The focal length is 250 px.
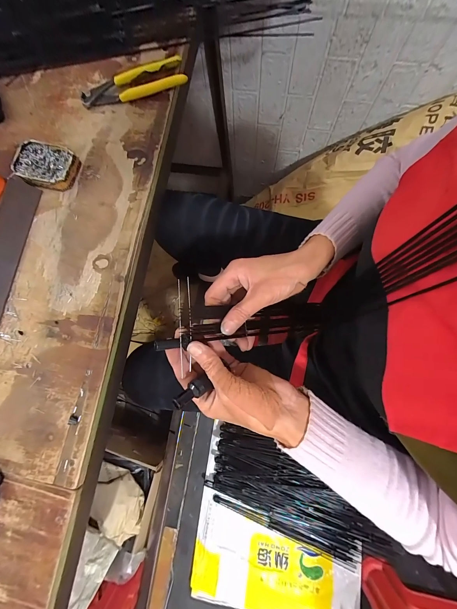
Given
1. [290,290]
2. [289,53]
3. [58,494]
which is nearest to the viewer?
[290,290]

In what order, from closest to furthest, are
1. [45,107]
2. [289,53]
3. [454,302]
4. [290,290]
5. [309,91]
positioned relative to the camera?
1. [454,302]
2. [290,290]
3. [45,107]
4. [289,53]
5. [309,91]

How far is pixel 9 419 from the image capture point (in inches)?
12.52

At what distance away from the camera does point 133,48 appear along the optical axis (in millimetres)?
401

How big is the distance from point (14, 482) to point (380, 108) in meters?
1.06

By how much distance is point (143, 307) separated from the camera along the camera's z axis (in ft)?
3.55

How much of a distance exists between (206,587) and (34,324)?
109.0 cm

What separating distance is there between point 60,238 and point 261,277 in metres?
0.30

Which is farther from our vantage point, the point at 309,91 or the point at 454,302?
the point at 309,91

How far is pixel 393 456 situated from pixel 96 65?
0.69 metres

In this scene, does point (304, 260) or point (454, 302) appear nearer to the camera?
point (454, 302)

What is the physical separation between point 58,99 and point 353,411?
2.210ft

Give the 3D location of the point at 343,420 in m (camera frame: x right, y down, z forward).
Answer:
(0.124, 0.126, 0.273)

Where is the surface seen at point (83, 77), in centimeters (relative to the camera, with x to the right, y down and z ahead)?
(-23.3, -36.5, 40.4)

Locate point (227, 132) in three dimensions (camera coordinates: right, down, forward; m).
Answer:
(-0.004, -0.551, 0.809)

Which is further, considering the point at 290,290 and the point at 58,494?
the point at 58,494

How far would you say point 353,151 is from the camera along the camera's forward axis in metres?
0.69

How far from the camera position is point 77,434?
0.31 metres

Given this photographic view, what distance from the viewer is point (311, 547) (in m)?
0.87

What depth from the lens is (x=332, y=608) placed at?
82.1cm

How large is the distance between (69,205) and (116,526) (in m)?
0.81

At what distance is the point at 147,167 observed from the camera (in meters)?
0.37

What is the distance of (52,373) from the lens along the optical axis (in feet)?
1.06
